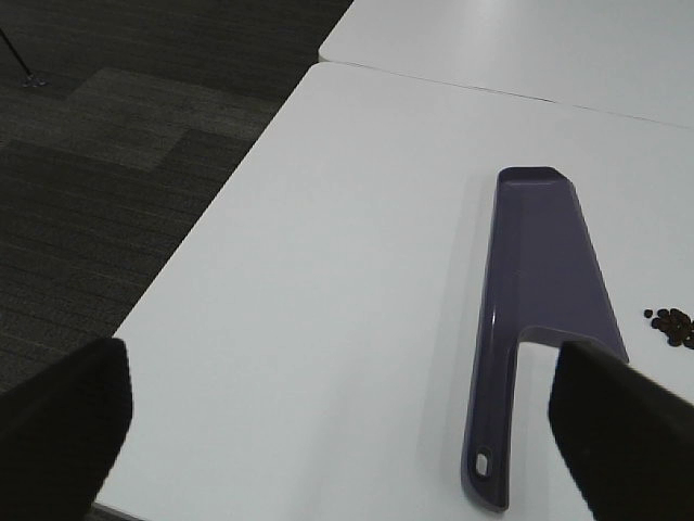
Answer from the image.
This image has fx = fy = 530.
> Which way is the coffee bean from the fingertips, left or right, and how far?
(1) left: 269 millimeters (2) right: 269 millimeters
2
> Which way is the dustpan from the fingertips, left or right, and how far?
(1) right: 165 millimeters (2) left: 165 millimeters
1
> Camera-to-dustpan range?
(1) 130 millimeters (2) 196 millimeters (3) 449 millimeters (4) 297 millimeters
3
